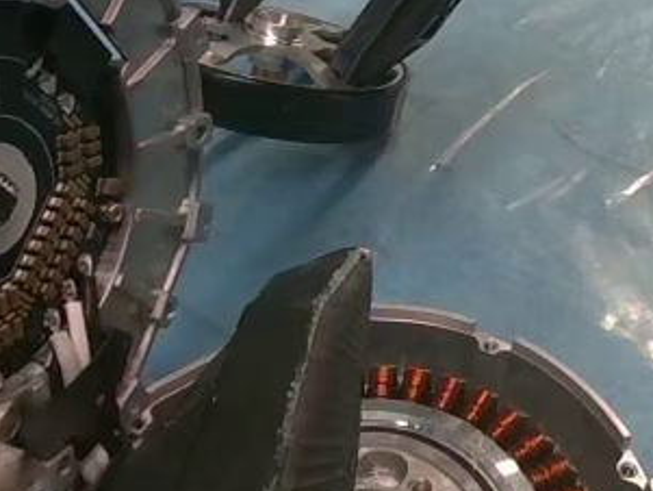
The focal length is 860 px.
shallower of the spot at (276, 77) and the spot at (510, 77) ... spot at (276, 77)
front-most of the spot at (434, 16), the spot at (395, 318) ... spot at (395, 318)
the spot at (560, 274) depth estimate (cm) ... 21.5
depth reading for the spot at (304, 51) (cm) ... 24.6
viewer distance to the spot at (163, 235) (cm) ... 15.0
